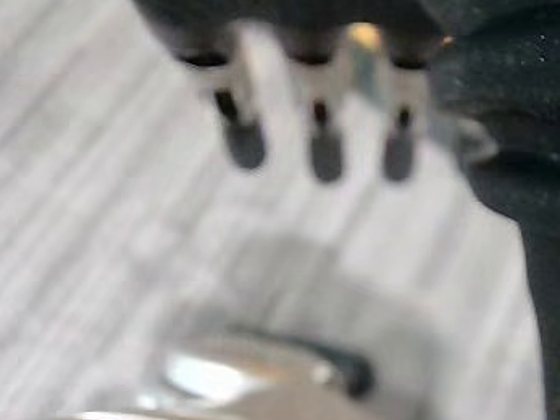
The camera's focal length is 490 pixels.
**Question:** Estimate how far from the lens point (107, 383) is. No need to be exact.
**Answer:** 52 cm.

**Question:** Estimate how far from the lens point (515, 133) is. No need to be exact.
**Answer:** 6 cm.

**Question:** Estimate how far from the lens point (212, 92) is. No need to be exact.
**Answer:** 15 cm.

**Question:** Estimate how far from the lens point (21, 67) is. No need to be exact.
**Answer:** 63 cm.

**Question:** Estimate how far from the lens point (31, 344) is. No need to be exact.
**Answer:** 53 cm.

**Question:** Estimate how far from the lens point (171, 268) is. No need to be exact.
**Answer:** 56 cm.

